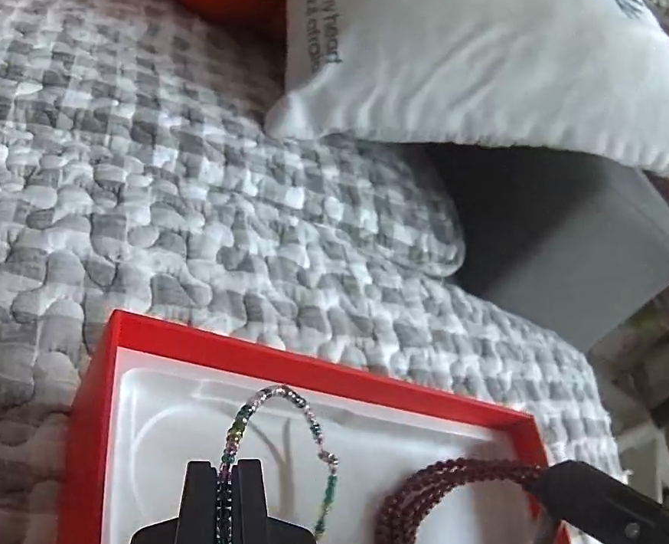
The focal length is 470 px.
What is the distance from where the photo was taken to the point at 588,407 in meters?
0.395

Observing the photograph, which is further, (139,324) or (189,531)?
(139,324)

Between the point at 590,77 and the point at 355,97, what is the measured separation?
0.623 feet

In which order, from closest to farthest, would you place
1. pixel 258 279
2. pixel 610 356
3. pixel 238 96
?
pixel 258 279, pixel 238 96, pixel 610 356

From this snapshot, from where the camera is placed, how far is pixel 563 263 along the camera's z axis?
1.457ft

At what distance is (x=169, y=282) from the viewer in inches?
9.48

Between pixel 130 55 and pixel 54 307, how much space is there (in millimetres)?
273

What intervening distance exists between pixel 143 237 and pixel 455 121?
260 millimetres

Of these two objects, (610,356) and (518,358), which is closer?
(518,358)

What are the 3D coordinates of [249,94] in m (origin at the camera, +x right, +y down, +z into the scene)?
(-0.066, -0.148, 0.451)

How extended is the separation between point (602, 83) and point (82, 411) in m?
0.427

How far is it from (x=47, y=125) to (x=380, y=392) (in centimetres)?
24.3

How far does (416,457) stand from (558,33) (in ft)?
1.162

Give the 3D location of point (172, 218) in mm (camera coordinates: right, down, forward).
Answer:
(-79, -27, 271)

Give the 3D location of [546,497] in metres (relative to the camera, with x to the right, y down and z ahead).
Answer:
(0.076, 0.075, 0.175)

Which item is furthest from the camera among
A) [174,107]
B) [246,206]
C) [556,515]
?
[174,107]

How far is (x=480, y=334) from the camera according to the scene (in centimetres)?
36.8

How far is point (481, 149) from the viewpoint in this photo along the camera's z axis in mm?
503

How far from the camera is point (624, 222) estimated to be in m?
0.420

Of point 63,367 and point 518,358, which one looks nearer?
point 63,367

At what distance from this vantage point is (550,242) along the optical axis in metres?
0.430

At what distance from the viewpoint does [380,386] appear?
0.193 m

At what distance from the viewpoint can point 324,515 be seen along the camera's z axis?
0.164 m
